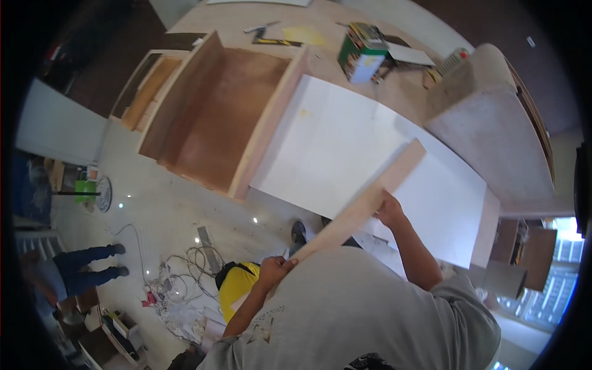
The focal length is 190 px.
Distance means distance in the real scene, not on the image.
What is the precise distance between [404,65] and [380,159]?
540 mm

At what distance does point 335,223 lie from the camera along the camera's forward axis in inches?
23.85

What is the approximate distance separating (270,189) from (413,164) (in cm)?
52.1

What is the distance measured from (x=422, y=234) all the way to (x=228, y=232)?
1.255m

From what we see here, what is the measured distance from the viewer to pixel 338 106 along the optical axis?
655mm

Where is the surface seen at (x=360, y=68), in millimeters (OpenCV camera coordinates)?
(223, -457, 578)

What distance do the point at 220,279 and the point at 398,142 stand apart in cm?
123.0

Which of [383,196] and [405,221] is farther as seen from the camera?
[383,196]

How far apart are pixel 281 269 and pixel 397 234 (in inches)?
14.05

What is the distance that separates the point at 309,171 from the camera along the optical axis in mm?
639

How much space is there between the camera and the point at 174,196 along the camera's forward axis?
130.1 centimetres

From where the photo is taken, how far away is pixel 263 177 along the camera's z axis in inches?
24.31

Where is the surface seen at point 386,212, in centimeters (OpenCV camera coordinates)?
(27.1, 7.0, 55.6)

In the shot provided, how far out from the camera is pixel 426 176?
60.6cm

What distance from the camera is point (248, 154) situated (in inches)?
19.11

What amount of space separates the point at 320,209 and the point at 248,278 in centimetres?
62.7

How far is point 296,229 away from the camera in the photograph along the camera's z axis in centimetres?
134.8

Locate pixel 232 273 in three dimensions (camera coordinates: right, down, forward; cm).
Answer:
(-40.0, 49.0, 99.5)

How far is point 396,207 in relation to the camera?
1.745 feet
